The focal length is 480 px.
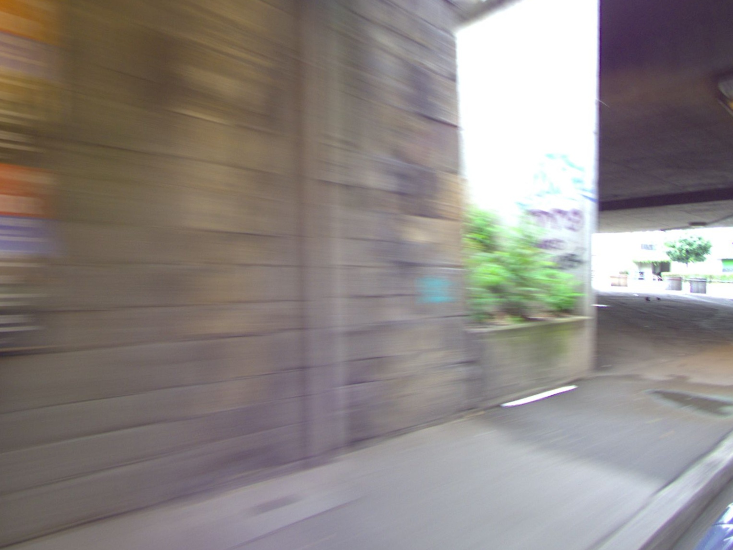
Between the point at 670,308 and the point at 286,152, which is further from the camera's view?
the point at 670,308

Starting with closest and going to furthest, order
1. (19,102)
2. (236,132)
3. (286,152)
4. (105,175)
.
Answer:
(19,102) < (105,175) < (236,132) < (286,152)

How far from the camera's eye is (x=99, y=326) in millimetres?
2484

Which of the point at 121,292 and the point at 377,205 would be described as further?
the point at 377,205

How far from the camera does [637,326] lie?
12022 millimetres

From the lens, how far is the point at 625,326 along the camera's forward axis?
479 inches

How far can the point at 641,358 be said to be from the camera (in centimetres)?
756

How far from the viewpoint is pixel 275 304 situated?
3174mm

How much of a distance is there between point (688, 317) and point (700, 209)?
11.9 m

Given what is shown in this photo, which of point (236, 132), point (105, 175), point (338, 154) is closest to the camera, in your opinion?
point (105, 175)

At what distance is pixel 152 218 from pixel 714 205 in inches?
1017

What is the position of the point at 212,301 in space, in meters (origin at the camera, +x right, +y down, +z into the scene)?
(-0.94, 0.15, 2.90)

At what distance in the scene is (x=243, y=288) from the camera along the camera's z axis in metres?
3.02

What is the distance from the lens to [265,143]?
317 cm

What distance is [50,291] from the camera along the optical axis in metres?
2.34

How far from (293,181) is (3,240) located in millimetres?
1693

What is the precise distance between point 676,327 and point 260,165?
12.2 m

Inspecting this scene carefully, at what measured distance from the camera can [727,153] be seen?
40.1 ft

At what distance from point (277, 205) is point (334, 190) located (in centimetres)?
52

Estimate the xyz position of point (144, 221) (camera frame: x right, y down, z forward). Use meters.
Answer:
(-1.25, -0.29, 2.66)

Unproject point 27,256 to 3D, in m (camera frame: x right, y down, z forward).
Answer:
(-1.61, -0.09, 2.23)

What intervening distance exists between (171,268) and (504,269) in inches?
151

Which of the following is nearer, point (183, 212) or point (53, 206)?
point (53, 206)
